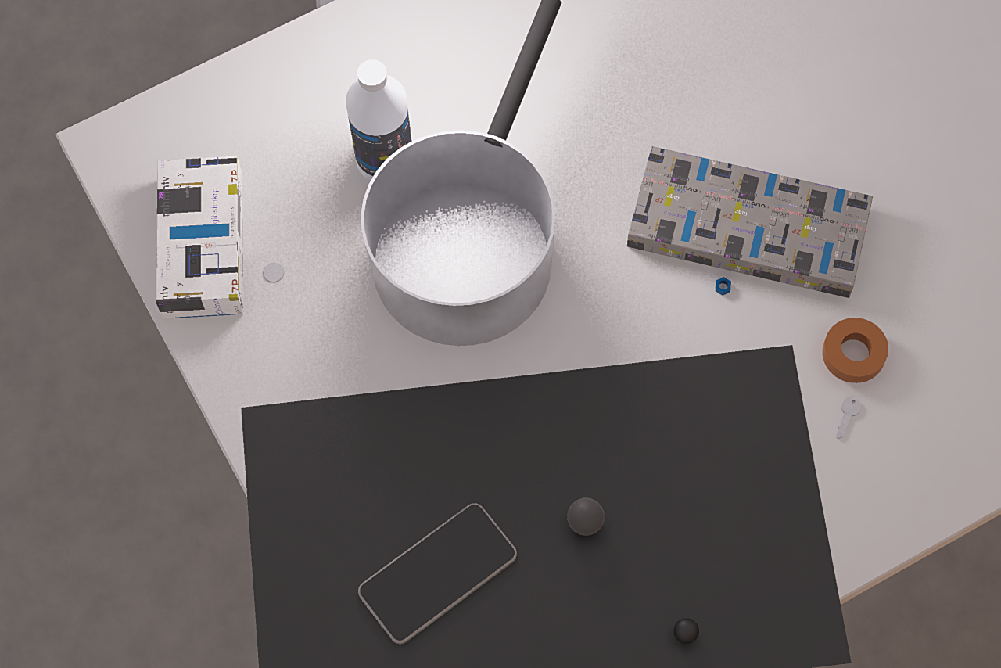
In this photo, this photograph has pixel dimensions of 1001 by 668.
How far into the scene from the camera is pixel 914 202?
84.84 inches

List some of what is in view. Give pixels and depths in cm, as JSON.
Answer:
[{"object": "box", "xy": [199, 238], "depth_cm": 210.3}]

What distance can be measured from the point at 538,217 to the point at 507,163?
7.5cm

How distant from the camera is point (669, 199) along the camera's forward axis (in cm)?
212.6

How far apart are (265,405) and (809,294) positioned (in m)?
0.590

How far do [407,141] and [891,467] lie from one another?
615mm

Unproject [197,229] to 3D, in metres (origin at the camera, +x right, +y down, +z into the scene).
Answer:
(-0.323, -0.111, 2.107)

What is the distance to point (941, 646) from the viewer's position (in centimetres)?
290.7

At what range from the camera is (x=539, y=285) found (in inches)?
81.11

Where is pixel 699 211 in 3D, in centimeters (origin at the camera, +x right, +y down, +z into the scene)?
(21.3, -13.1, 211.9)

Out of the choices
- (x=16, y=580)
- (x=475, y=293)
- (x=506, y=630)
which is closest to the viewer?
(x=506, y=630)

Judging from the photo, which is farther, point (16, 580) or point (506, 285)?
point (16, 580)

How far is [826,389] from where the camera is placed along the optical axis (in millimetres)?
2074

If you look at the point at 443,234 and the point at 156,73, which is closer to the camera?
the point at 443,234

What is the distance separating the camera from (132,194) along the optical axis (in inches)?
85.61

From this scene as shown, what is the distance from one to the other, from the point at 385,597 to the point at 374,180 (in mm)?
428

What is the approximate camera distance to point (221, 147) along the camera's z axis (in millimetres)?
2195

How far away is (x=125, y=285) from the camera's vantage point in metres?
3.151
